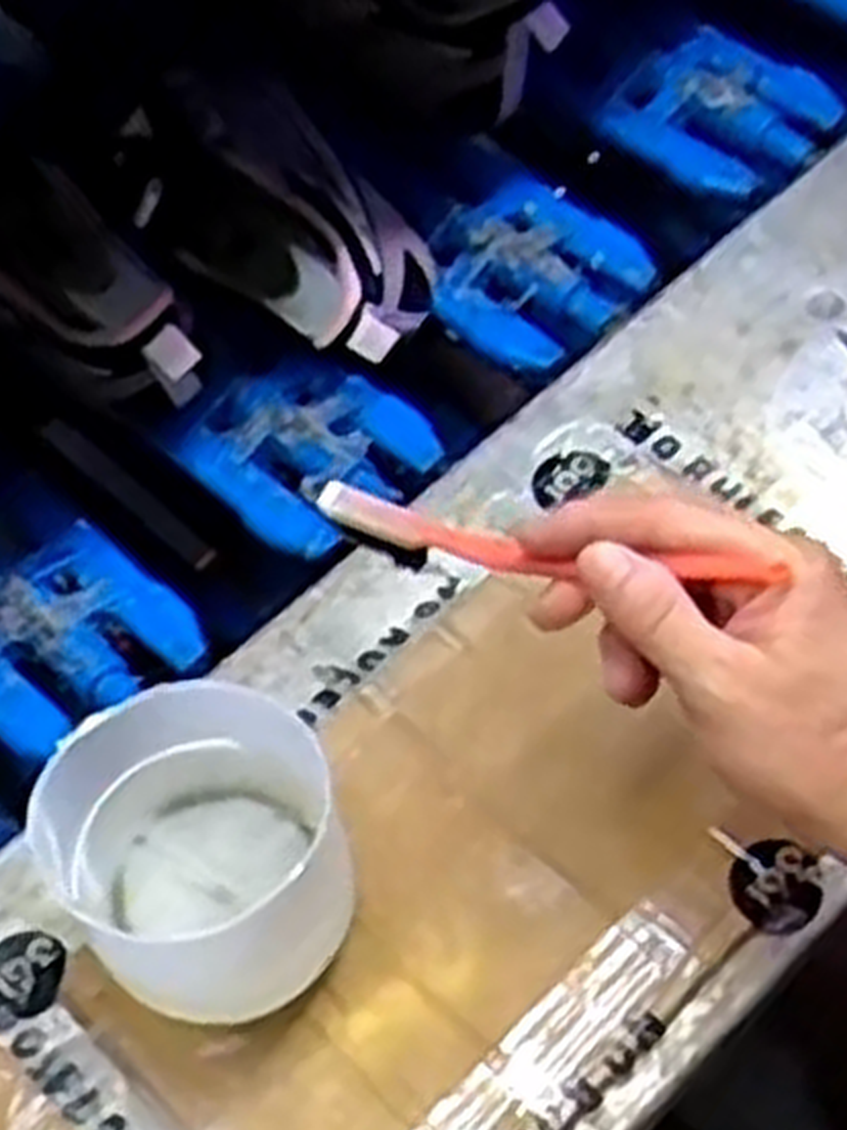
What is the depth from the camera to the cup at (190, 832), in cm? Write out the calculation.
Opposite edges: (190, 679), (190, 1024)
Actual size across the view ≈ 11.5 cm
Size in the image = 1024 - 679 = 345 px
Focal length ≈ 1550 px
Distance from the camera = focal length * actual size / size in the image = 1550 * 11.5 / 345 = 51.7 cm
